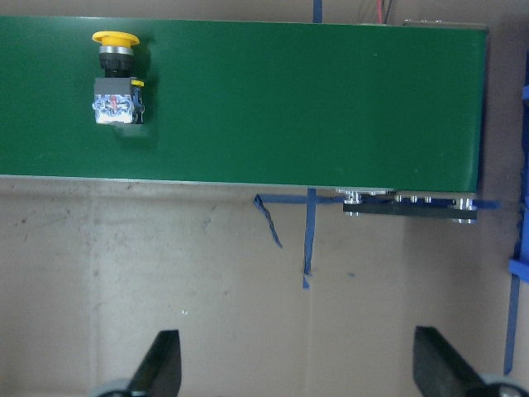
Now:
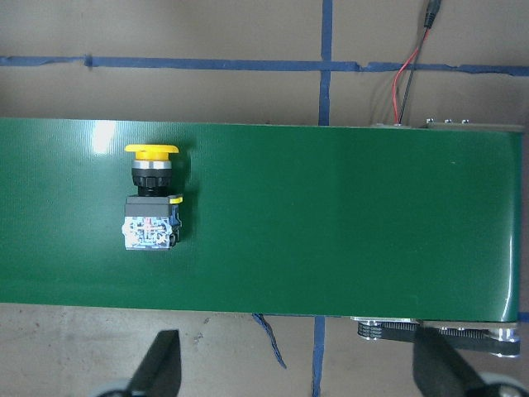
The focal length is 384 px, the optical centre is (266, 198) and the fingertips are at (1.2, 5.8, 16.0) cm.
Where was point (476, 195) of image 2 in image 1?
[443, 84]
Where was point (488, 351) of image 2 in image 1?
[451, 217]
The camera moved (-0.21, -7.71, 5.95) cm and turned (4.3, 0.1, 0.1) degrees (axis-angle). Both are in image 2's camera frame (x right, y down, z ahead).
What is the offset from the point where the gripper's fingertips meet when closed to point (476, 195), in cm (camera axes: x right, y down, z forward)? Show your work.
Same point in image 1: (443, 84)
Lens distortion: small
Corrected for the turn = (443, 84) rotated by (-4.3, -0.1, -0.1) degrees = (439, 115)
Shift in y = 115 - 195 = -80 px
Pixels from centre = 115 - 198 = -83 px
Depth = (focal length × move down - pixels from centre × move ahead) / shift = (384 × (-7.71) - (-83) × 5.95) / (-80) = (-2960.64 - (-493.85)) / (-80) = -2466.79 / (-80) = 30.8 cm
Right of the camera = (x - centre x) × depth / focal length = (476 - 266) × 30.8 / 384 = 16.8 cm
Down from the camera = (y - centre y) × depth / focal length = (195 - 198) × 30.8 / 384 = -0.2 cm
Offset = (right, down, depth) - fingertips = (16.8, -0.2, 30.8) - (1.2, 5.8, 16.0) = (15.6, -6.0, 14.8) cm
Between the fingers? no
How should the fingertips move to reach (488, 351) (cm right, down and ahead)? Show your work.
Same point in image 1: (451, 217)
Lens distortion: small
Corrected for the turn = (451, 217) rotated by (-4.3, -0.1, -0.1) degrees = (451, 246)
Shift in y = 246 - 351 = -105 px
Pixels from centre = 246 - 198 = 48 px
Depth = (focal length × move down - pixels from centre × move ahead) / shift = (384 × (-7.71) - 48 × 5.95) / (-105) = (-2960.64 - 285.6) / (-105) = -3246.24 / (-105) = 30.9 cm
Right of the camera ≈ 18.0 cm
Down from the camera ≈ 12.4 cm
Offset = (right, down, depth) - fingertips = (18.0, 12.4, 30.9) - (1.2, 5.8, 16.0) = (16.8, 6.6, 14.9) cm
Between the fingers? no
